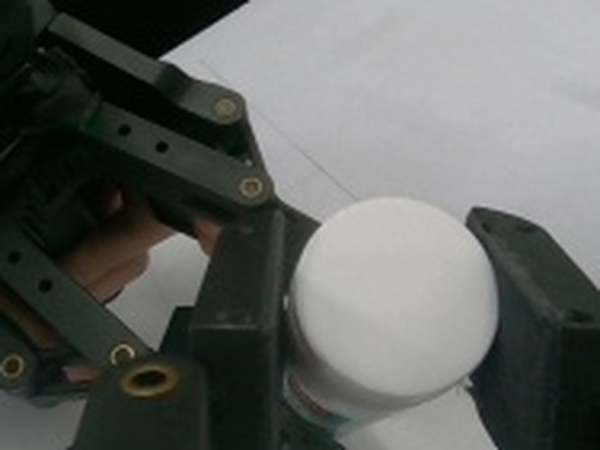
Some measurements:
What distance separates the point at (x=413, y=68) from the camera?
A) 35.7 cm B) 277.8 cm C) 140.2 cm D) 70.7 cm
=> A) 35.7 cm
What depth would a depth sensor at the camera report for the point at (x=397, y=263)?
A) 2.3 cm B) 4.5 cm C) 17.1 cm D) 8.8 cm
=> D) 8.8 cm
Using depth, how far is the point at (x=173, y=75) from the point at (x=413, y=68)?
A) 21.0 cm B) 12.4 cm C) 7.3 cm
=> A) 21.0 cm
